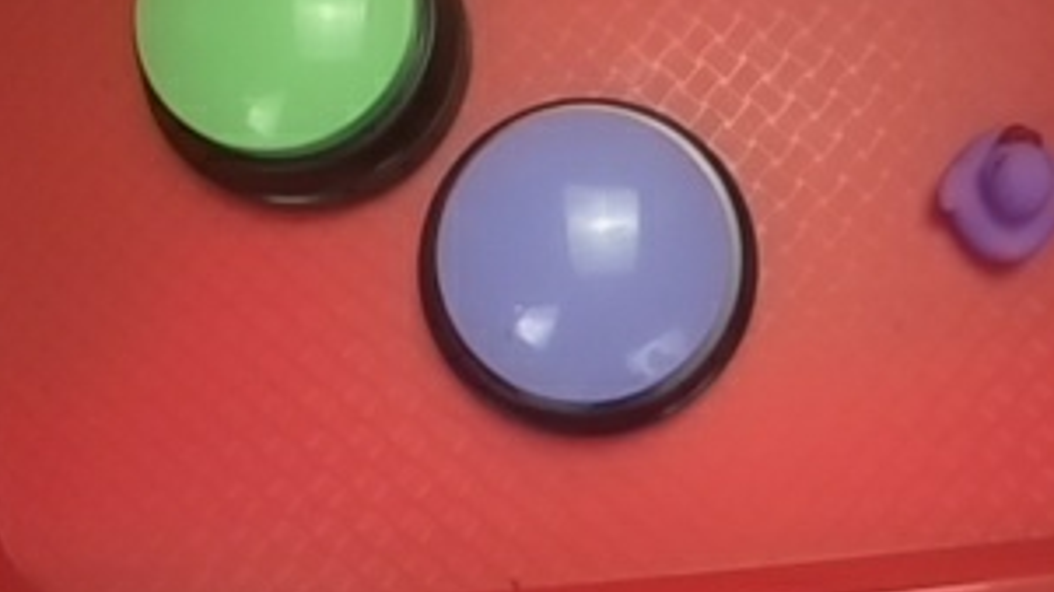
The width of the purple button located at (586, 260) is 0.083 m.
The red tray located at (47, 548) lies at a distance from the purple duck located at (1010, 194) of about 0.271 m.
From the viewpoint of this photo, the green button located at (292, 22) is 0.282 m away.
